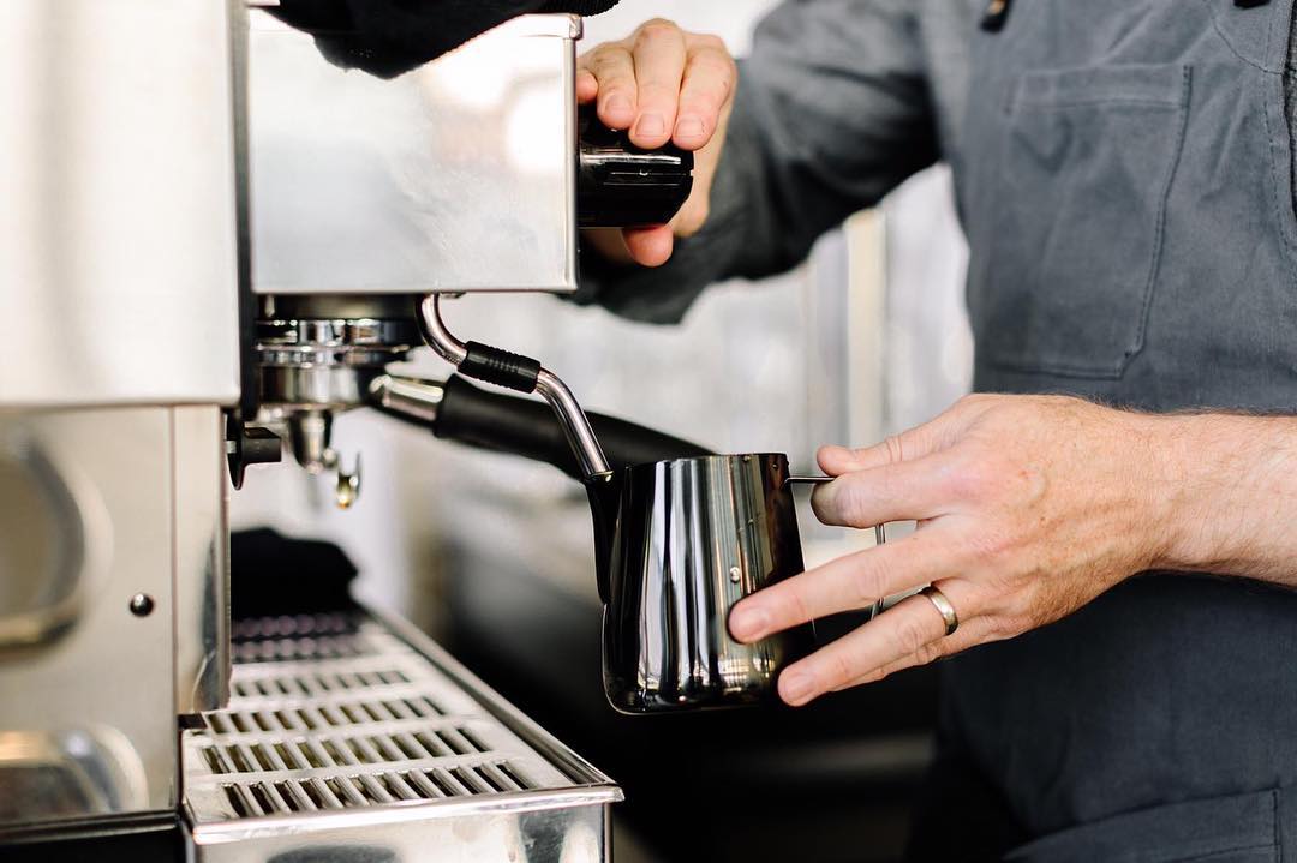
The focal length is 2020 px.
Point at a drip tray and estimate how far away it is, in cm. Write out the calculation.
Location: (380, 757)
Endpoints: (185, 733), (617, 799)
Span in the image = √((617 - 185)² + (799 - 733)²) = 437 px
True span ≈ 17.0 cm
Distance from the camera = focal length · true span / span in the image = 2020 · 17.0 / 437 = 78.6 cm
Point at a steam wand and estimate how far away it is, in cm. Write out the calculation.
Location: (518, 379)
Endpoints: (419, 307), (611, 471)
Span in the image = √((611 - 419)² + (471 - 307)²) = 253 px
True span ≈ 9.5 cm
Distance from the camera = focal length · true span / span in the image = 2020 · 9.5 / 253 = 75.8 cm
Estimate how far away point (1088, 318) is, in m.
1.014
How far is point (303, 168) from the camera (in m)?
0.706
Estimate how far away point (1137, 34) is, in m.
1.000
